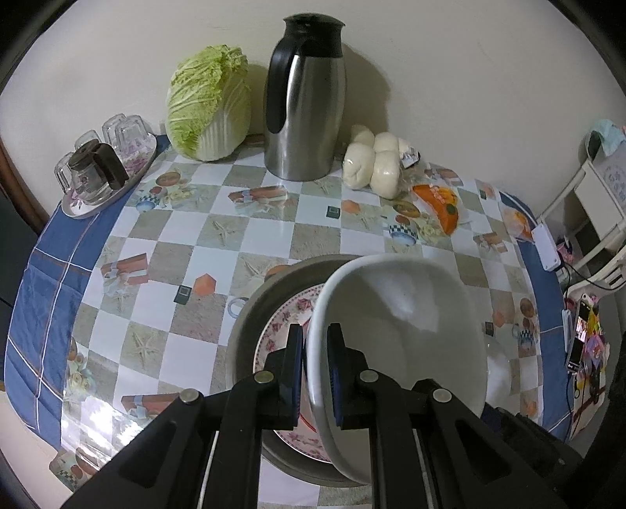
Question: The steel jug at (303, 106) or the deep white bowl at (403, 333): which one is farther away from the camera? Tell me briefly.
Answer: Farther: the steel jug

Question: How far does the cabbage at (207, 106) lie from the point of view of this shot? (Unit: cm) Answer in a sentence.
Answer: The cabbage at (207, 106) sits about 26.8cm away.

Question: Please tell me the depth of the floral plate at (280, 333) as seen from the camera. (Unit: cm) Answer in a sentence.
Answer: The camera is 22.3cm from the floral plate at (280, 333).

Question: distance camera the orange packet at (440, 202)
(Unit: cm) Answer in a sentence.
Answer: The orange packet at (440, 202) sits about 35.2cm away.

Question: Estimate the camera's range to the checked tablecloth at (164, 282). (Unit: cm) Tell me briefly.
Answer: 27.5cm, roughly.

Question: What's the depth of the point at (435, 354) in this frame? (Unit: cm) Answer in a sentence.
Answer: It's roughly 14.1cm from the lens.

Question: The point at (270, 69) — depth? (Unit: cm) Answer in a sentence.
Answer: It's about 19.0cm away.

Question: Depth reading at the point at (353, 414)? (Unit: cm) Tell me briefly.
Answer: Roughly 6.5cm.

